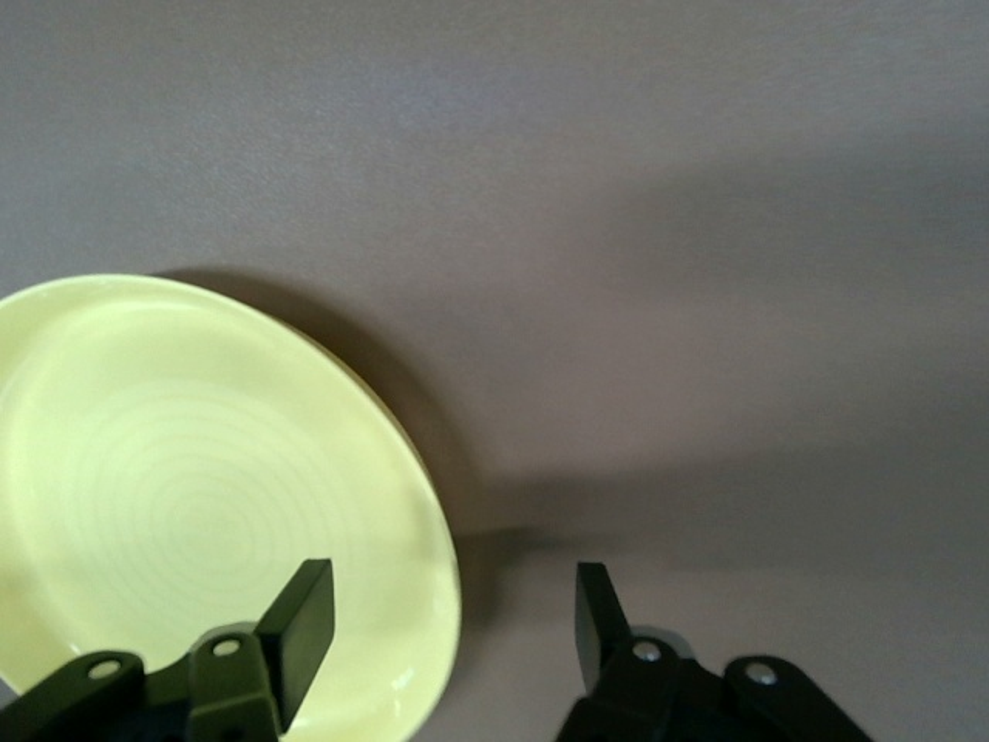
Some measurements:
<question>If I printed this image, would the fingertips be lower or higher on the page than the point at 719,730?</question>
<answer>higher</answer>
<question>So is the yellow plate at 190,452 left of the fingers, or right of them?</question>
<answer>left</answer>
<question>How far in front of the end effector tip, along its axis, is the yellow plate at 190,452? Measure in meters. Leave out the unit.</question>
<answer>0.032</answer>
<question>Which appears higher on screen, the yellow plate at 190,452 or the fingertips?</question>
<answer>the yellow plate at 190,452</answer>
